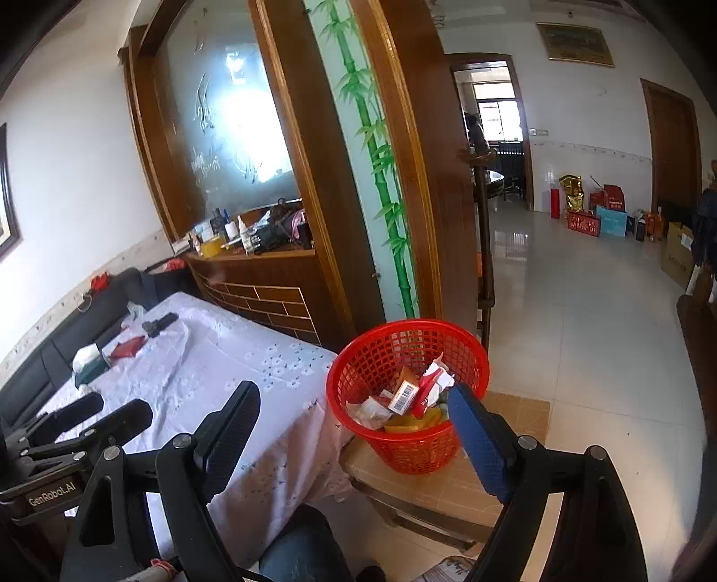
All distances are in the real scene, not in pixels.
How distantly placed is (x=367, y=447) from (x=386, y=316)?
471 millimetres

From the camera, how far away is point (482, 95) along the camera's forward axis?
10.158 ft

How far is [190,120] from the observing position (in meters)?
0.885

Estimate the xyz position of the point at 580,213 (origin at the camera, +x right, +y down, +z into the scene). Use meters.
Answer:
(2.719, -1.159, 2.291)

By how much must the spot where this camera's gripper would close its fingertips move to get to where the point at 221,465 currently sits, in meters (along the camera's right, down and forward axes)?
(-0.046, 0.017, -0.053)

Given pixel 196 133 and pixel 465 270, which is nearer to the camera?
pixel 465 270

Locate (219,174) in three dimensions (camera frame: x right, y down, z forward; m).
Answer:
(-0.573, -0.580, 0.976)

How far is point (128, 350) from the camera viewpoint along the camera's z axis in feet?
2.075

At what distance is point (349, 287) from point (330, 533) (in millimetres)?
571

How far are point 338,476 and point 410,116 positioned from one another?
628 millimetres

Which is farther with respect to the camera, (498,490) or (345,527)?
(345,527)

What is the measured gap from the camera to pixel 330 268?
65.8 centimetres

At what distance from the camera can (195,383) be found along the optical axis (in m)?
0.471

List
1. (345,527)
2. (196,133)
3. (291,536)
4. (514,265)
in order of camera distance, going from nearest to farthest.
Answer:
(291,536) → (345,527) → (196,133) → (514,265)

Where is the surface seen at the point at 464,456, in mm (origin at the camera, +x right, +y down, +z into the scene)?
(179, 236, 372)

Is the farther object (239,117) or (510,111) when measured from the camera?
(510,111)

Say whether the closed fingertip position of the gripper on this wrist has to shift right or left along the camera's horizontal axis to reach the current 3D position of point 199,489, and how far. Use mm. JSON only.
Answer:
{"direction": "left", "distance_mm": 48}

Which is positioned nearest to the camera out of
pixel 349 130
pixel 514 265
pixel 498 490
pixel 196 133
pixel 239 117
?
pixel 498 490

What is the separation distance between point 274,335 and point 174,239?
1.410m

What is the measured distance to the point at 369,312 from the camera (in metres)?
0.793

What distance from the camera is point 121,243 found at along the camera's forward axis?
1.432 metres

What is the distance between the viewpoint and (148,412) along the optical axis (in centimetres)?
12.7

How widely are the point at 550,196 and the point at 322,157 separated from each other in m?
3.738

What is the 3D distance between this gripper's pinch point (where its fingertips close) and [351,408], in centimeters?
25.8

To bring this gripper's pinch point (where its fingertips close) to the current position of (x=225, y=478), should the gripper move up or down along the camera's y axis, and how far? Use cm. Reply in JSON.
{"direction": "down", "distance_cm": 2.4}

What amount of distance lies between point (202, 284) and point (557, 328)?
206.8 cm

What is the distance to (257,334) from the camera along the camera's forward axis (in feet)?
1.829
